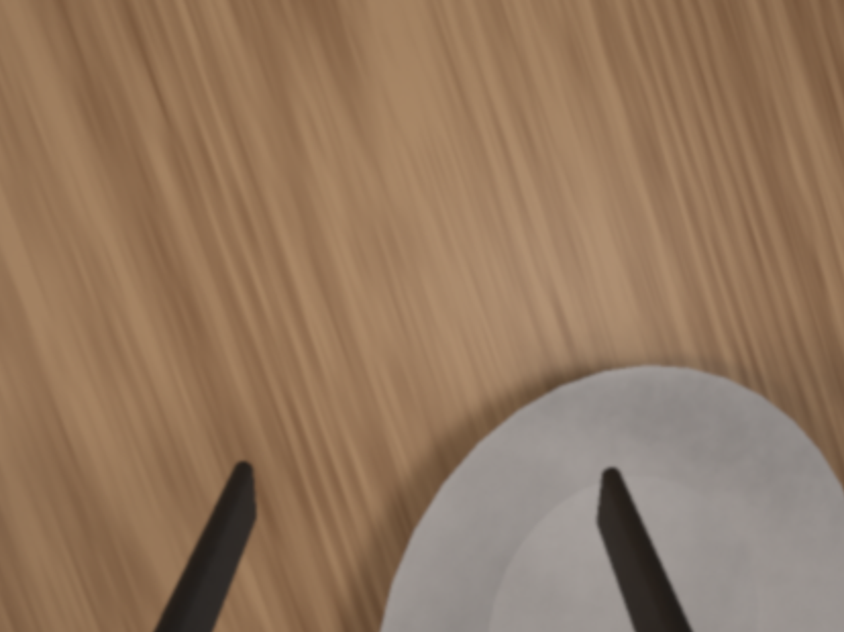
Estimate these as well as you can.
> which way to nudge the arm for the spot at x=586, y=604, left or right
right
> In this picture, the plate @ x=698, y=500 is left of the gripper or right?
right
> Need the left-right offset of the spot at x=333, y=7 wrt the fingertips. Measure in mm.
38 left
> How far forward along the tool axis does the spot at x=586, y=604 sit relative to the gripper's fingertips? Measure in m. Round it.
0.09
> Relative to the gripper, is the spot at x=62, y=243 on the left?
yep
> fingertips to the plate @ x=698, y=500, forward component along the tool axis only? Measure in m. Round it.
0.11
